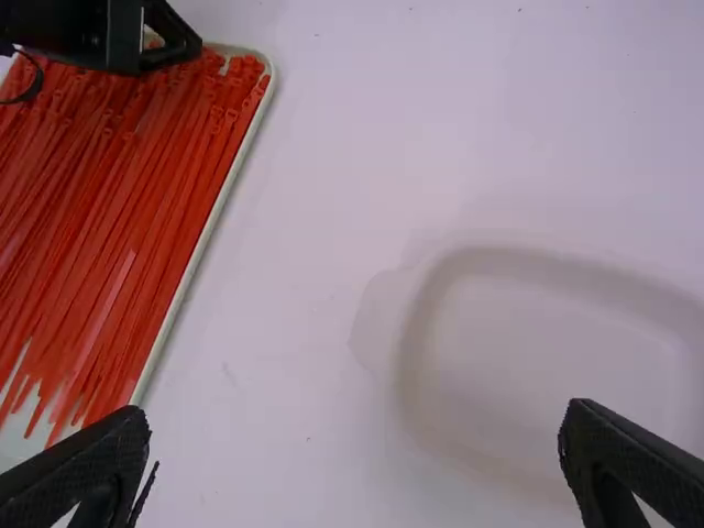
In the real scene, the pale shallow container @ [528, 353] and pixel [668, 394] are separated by 8 cm, point to point.
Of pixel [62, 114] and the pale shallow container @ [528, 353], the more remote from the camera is pixel [62, 114].
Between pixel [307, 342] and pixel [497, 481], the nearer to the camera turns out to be pixel [497, 481].
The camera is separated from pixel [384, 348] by 25 cm.
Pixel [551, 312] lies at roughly 28 cm from the camera.
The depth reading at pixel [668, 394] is 26 cm.
